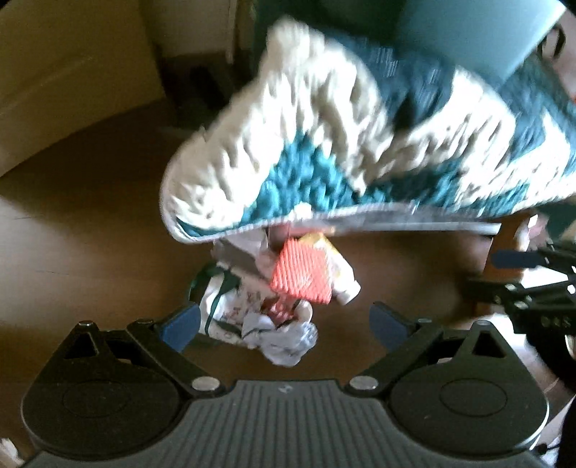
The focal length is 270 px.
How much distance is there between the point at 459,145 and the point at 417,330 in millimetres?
164

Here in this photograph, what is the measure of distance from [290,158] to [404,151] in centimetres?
9.0

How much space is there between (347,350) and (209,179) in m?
0.396

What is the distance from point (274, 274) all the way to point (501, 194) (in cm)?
33.1

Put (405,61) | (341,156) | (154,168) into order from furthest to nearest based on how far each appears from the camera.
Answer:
1. (154,168)
2. (341,156)
3. (405,61)

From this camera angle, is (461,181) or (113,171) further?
(113,171)

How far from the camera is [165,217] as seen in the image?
0.623 ft

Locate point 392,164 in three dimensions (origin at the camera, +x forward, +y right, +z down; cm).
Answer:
(21.2, 9.1, -6.3)

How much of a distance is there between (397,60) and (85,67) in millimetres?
625

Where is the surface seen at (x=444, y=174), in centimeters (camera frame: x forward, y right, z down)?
(21.4, 14.7, -5.9)

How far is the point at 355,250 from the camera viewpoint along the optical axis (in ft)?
1.650

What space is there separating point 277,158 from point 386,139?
0.080 meters

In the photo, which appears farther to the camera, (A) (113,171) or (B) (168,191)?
(A) (113,171)

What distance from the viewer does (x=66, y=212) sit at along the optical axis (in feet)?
1.545

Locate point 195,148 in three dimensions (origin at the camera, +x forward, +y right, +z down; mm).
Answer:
(168, -61, -61)

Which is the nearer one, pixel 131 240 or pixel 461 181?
pixel 461 181

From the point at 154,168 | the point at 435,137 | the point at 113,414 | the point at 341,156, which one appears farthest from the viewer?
the point at 154,168

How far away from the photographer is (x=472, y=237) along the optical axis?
1.779 ft

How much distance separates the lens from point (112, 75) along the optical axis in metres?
0.437

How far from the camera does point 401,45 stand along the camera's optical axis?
5.33 inches

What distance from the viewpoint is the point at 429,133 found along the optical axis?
0.163m

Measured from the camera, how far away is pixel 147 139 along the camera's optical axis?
539 mm

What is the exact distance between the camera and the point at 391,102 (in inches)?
5.62
